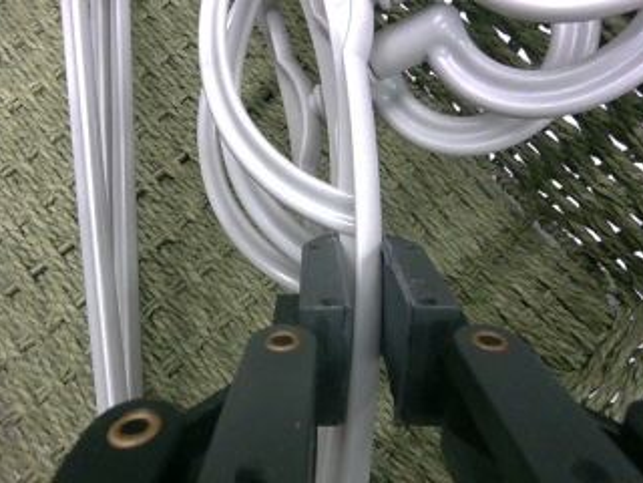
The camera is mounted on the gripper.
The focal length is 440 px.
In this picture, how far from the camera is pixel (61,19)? 20.8 cm, roughly.
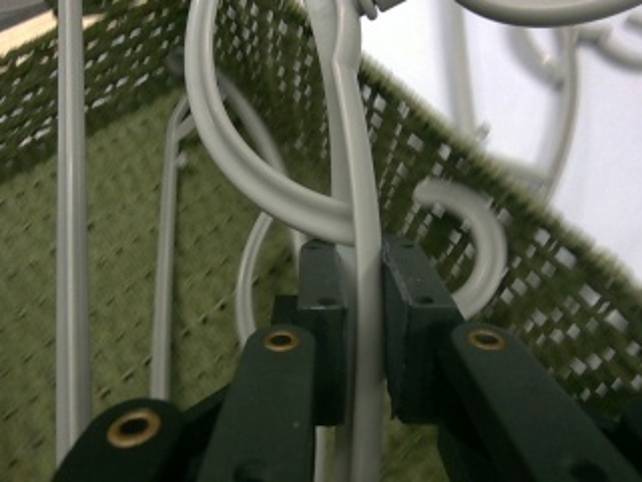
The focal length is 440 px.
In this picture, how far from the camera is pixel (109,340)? 24.7 cm, roughly.
